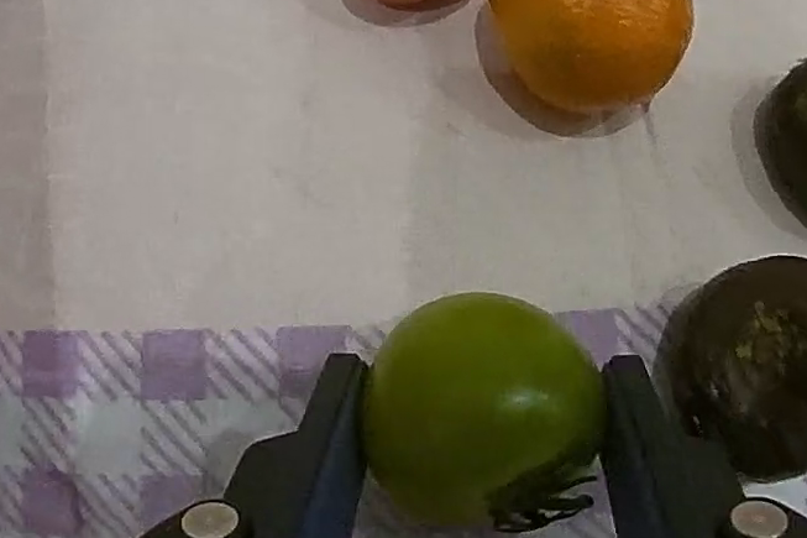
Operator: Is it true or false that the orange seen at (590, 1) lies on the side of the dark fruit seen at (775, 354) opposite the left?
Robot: False.
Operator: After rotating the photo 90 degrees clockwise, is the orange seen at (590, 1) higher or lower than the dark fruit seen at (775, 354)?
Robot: Higher.
